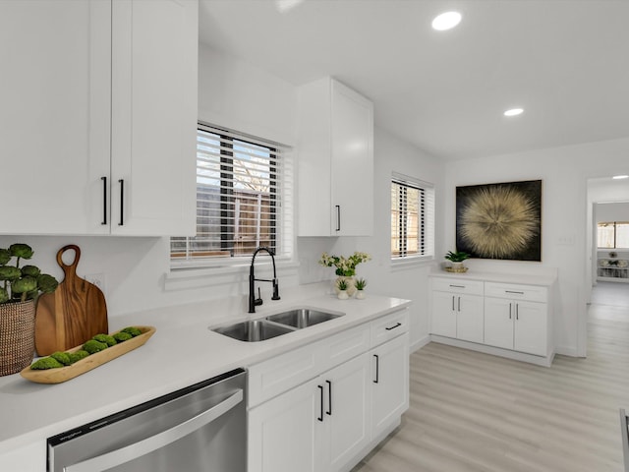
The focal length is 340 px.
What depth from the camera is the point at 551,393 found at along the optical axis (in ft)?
9.94

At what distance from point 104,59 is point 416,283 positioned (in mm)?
3725

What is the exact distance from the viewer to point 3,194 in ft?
3.45

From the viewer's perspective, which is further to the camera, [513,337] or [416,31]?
[513,337]

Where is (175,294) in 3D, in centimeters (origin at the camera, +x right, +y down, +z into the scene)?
(-74, 31, 182)

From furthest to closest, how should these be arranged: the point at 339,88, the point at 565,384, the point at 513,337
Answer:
the point at 513,337 > the point at 565,384 > the point at 339,88

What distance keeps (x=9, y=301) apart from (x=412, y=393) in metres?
2.88

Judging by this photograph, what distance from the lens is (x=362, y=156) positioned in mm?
2652

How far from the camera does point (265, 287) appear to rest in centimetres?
227

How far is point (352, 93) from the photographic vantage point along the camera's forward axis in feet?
8.33

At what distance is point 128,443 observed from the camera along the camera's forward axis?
3.32ft

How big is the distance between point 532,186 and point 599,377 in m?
2.19

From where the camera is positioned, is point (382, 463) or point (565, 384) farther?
point (565, 384)

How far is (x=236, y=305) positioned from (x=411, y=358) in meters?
2.57

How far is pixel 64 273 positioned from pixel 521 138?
426cm

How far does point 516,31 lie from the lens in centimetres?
182

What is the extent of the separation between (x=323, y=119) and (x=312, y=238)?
89cm

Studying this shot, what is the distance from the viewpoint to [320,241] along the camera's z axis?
275cm

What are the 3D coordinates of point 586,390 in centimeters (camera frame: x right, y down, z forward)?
(247, 140, 308)

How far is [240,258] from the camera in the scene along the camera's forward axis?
2209 millimetres

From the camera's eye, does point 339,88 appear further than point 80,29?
Yes

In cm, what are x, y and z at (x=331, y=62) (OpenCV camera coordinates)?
(11, -111, 218)

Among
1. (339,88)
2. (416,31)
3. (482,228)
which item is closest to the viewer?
(416,31)
